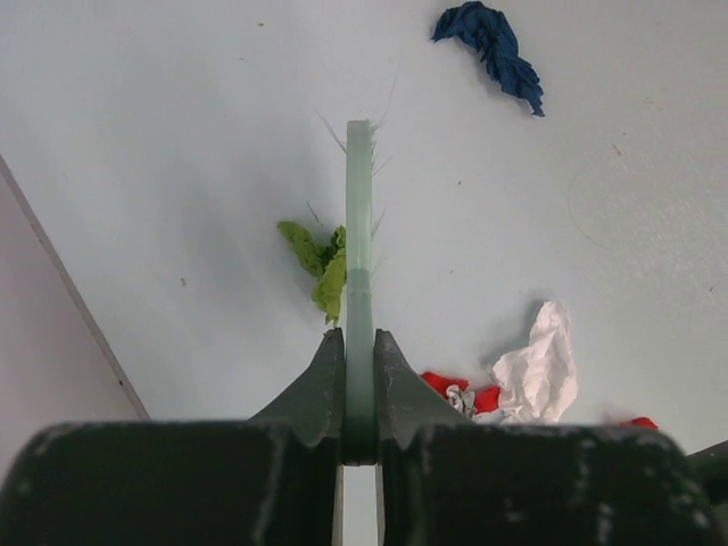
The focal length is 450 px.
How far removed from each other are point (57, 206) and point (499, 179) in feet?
1.340

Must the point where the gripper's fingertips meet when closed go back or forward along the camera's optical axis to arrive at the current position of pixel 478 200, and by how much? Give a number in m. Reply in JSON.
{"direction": "forward", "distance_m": 0.202}

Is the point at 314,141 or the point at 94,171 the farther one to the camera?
the point at 94,171

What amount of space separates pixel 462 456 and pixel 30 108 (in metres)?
0.531

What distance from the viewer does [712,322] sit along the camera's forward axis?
0.332 m

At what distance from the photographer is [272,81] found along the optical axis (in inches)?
14.55

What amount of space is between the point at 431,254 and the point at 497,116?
118mm

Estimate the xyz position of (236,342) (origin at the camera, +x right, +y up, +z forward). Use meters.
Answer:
(-0.120, -0.060, 0.404)

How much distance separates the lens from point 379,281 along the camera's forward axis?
37.4 cm

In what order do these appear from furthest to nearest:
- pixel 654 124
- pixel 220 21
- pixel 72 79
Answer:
pixel 72 79 → pixel 220 21 → pixel 654 124

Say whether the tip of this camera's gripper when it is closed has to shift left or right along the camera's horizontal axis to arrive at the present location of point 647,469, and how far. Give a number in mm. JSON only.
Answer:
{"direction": "right", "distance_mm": 22}

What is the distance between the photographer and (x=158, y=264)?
40.9 centimetres

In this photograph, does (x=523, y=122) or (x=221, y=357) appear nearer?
(x=523, y=122)

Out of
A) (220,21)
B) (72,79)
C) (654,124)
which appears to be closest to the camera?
(654,124)

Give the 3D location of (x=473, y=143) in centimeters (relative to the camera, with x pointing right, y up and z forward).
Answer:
(8.3, 10.4, 34.7)

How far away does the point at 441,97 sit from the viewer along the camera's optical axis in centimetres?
34.7

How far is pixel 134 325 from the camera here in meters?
0.422

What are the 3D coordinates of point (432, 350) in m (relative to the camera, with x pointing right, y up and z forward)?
(0.054, -0.062, 0.373)

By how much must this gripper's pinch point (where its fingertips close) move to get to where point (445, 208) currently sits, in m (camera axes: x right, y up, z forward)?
(0.064, 0.072, 0.208)

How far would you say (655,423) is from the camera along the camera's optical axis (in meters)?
0.347

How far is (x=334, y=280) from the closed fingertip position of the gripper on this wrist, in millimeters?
196

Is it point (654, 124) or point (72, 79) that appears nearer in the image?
point (654, 124)

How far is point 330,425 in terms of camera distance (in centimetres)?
7.1

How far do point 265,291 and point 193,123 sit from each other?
16.0 centimetres

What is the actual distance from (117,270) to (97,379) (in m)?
0.130

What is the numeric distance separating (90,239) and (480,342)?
1.221ft

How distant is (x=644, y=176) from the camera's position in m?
0.329
